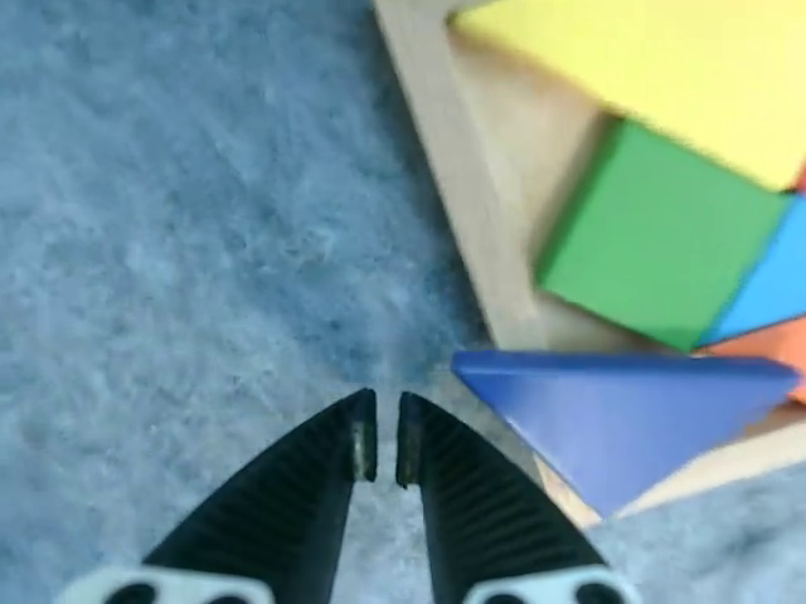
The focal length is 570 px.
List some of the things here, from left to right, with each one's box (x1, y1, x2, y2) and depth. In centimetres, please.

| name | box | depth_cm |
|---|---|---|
| wooden puzzle tray | [375, 0, 806, 525] | 10.9 |
| dark blue triangle block | [452, 351, 798, 517] | 11.0 |
| yellow triangle block | [453, 0, 806, 191] | 10.0 |
| green square block | [536, 121, 787, 351] | 10.8 |
| orange block | [699, 317, 806, 404] | 11.5 |
| light blue block | [700, 195, 806, 345] | 11.1 |

